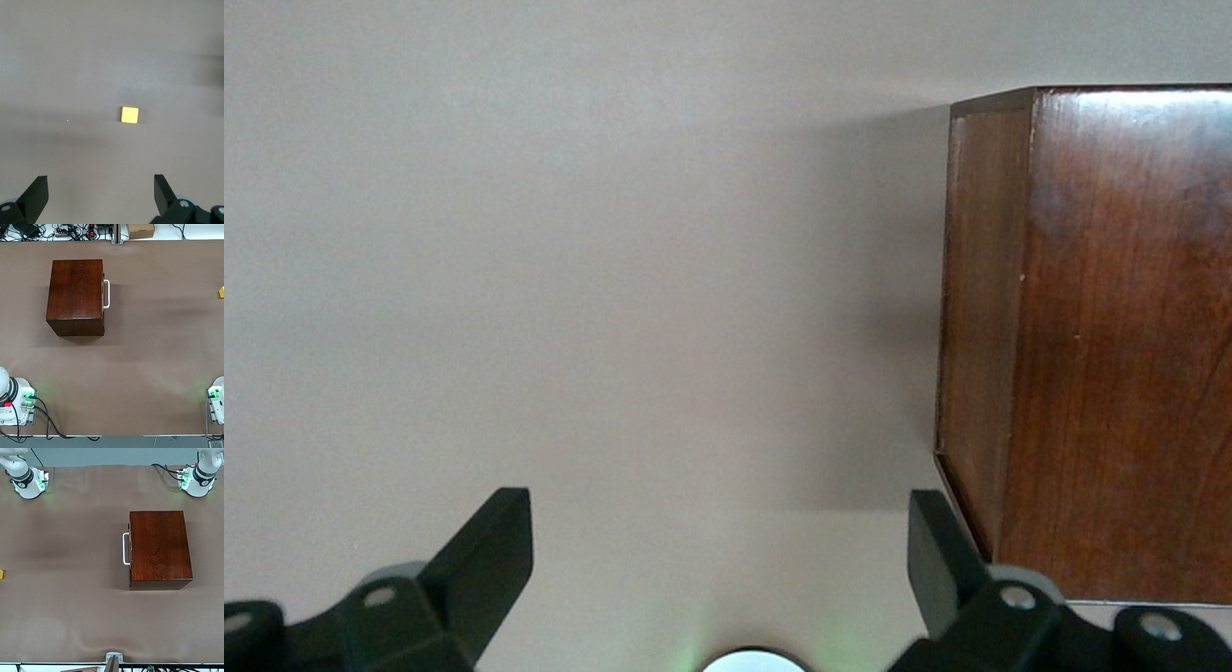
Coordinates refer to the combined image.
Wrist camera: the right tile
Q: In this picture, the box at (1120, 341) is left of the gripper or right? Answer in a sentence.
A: Relative to the end effector, the box at (1120, 341) falls on the right.
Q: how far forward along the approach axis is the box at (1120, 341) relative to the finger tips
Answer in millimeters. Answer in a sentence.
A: The remaining forward travel before the fingers are even with the box at (1120, 341) is 237mm.
